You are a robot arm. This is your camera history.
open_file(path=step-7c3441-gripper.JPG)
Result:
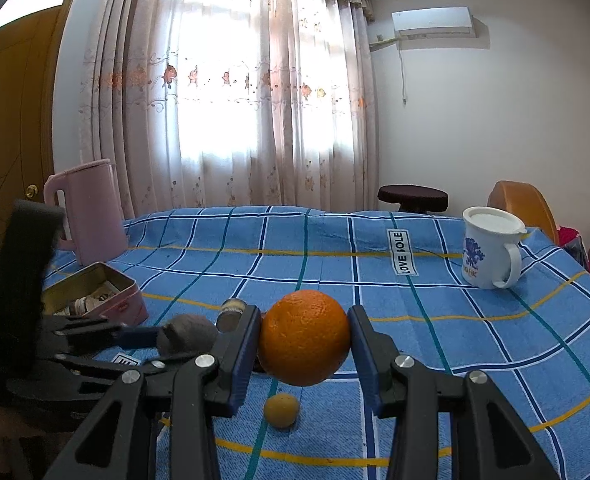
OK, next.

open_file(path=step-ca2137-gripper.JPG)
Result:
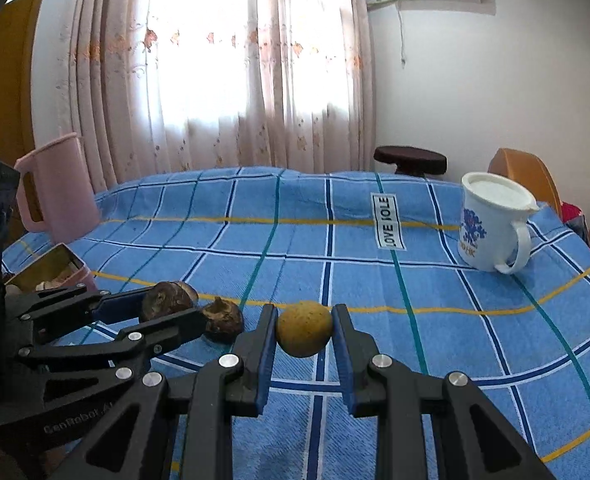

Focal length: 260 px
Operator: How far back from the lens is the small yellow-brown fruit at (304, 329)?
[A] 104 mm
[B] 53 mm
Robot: [A]
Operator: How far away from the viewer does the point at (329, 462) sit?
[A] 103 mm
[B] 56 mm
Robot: [A]
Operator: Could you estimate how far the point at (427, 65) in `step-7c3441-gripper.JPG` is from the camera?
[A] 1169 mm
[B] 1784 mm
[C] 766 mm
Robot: [B]
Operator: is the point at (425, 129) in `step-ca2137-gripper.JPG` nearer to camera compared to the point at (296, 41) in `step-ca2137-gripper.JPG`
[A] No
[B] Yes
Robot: [A]
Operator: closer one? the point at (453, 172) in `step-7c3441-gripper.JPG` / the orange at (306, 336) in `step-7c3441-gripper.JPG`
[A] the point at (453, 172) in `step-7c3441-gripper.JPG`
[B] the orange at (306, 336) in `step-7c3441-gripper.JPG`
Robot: [B]
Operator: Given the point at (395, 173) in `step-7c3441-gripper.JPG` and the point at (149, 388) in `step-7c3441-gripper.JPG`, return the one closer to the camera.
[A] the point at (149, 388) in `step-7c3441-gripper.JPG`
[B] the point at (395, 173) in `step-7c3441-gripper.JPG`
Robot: [A]
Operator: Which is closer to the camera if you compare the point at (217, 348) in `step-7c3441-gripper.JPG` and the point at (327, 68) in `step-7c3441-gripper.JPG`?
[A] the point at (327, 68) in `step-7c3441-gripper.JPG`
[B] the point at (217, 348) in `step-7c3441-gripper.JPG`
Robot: [B]
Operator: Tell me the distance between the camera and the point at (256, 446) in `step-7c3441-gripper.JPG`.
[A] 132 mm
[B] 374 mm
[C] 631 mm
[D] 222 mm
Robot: [A]
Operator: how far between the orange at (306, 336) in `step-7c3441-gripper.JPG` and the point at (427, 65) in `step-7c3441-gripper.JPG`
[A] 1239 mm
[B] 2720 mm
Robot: [B]
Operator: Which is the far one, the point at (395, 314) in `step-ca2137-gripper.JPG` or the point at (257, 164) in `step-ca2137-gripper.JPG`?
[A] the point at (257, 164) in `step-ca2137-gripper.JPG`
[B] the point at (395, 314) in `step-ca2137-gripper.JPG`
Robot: [A]
